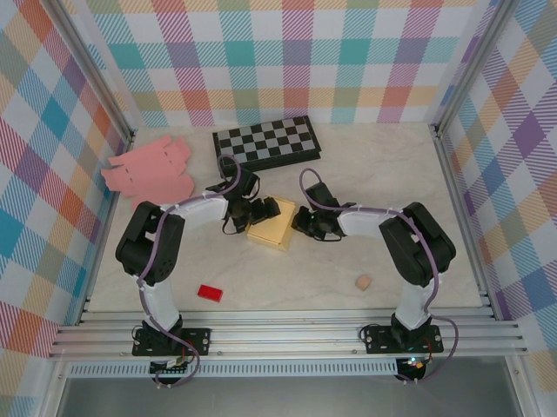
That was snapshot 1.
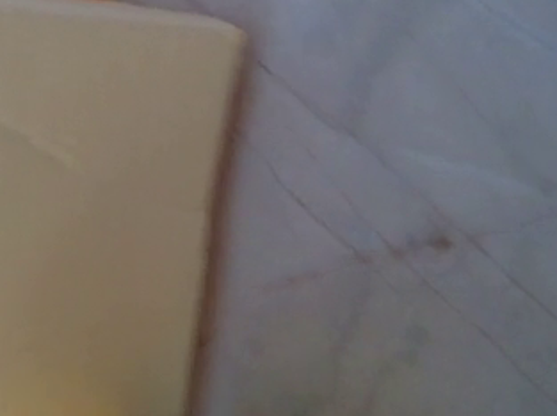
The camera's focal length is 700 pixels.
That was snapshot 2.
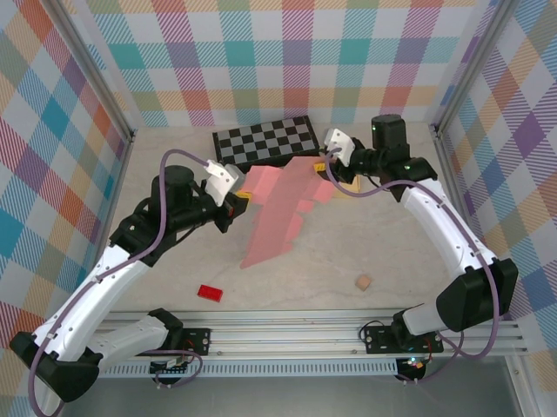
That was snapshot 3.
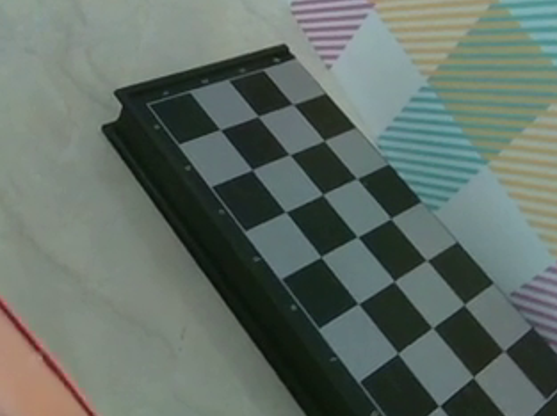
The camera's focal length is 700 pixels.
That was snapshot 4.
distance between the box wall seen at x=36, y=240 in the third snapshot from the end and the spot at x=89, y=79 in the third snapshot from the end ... 1.9 cm
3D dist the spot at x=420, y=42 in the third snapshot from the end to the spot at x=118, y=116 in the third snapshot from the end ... 3.4 cm
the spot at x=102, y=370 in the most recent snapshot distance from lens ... 41.1 cm
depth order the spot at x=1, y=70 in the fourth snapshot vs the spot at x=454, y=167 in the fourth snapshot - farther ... the spot at x=454, y=167 in the fourth snapshot
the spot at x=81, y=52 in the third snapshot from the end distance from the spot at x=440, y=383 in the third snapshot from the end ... 5.5 cm
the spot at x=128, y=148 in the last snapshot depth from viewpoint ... 50.8 cm
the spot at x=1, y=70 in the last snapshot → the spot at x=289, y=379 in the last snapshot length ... 31.1 cm
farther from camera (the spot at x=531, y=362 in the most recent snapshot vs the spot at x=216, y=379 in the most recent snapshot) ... the spot at x=531, y=362 in the most recent snapshot
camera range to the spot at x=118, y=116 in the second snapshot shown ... 7.6 cm
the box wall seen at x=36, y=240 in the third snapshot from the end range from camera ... 7.4 cm
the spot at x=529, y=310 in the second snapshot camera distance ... 7.9 cm
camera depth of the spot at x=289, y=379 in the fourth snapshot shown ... 46.1 cm
